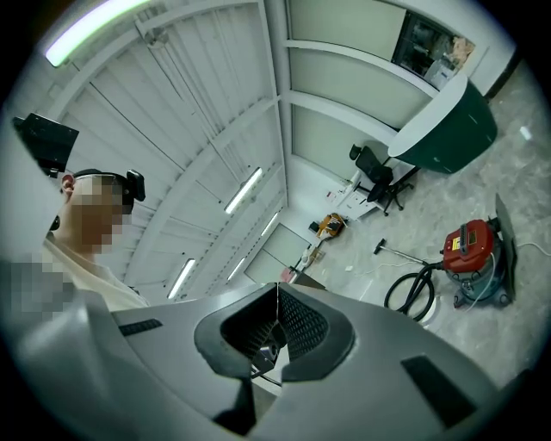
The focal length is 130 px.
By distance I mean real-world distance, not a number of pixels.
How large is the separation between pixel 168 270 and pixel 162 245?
33.14 inches

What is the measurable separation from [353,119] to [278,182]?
129.80 inches

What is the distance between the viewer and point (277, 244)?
6202mm

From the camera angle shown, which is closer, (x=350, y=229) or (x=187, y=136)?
(x=187, y=136)

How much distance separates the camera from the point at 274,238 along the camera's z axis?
6.264 meters

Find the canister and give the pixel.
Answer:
(472, 248)

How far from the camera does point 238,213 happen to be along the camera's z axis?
11.319ft

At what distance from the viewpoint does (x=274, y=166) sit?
12.085 feet

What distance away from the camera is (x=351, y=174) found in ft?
9.049

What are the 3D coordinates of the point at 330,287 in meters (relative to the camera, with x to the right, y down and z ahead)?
(1.104, 1.351, 2.408)

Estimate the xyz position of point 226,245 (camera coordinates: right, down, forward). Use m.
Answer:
(-1.624, 0.778, 4.109)

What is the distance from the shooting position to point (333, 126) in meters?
2.035

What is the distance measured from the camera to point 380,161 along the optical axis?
1.956m

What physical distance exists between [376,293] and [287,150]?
3556mm

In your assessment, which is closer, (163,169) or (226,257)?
(163,169)

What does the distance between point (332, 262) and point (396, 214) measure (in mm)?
2099

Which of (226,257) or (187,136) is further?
(226,257)

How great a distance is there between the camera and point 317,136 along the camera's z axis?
2492 mm
